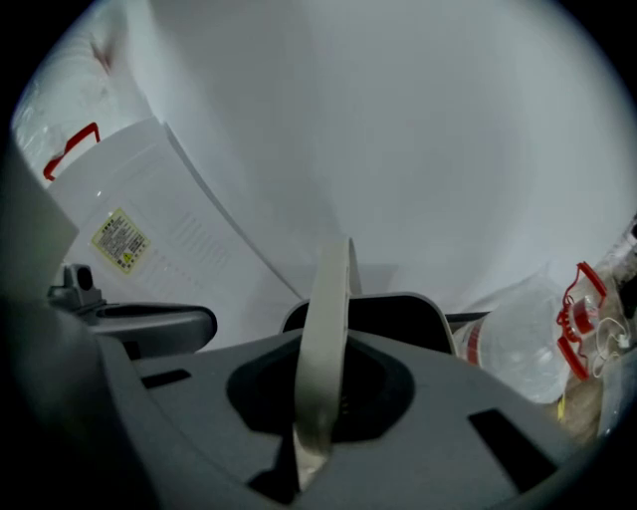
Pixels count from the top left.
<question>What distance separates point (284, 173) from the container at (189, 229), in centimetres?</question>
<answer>17.9 centimetres</answer>
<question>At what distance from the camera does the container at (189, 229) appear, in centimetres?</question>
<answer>Looks like 19.9 centimetres.</answer>
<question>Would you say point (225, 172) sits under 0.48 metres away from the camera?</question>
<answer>yep</answer>
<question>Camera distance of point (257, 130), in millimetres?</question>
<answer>The camera is 148 millimetres from point (257, 130).</answer>
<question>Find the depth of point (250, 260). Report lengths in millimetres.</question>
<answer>Its depth is about 324 millimetres.</answer>
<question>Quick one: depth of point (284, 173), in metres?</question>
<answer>Around 0.189 metres.</answer>
